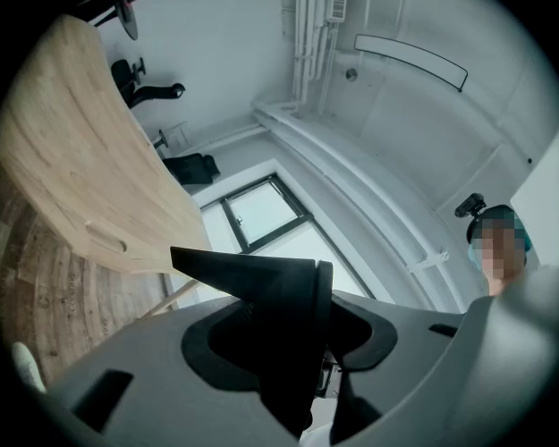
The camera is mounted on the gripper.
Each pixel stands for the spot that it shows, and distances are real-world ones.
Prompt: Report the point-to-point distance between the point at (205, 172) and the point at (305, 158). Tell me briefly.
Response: Looks like 1.32 m.

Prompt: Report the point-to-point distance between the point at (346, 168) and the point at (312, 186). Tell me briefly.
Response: Looks like 0.47 m.

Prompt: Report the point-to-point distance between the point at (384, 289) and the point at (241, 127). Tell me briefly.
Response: Looks like 3.19 m.

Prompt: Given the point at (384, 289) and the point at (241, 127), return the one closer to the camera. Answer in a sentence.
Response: Pretty sure it's the point at (384, 289).

